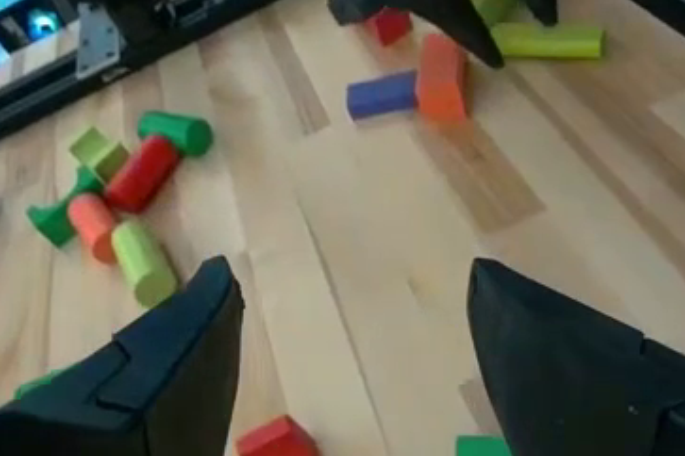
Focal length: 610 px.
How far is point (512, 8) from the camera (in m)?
0.468
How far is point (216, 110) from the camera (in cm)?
53.2
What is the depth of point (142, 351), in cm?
7.1
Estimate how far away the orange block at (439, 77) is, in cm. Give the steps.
True size ≈ 3.0 cm
Endpoints: (417, 78), (462, 76)
Apparent size = √((462 - 417)² + (78 - 76)²) = 45 px
Distance = focal length · true size / apparent size = 610 · 3.0 / 45 = 40.7 cm
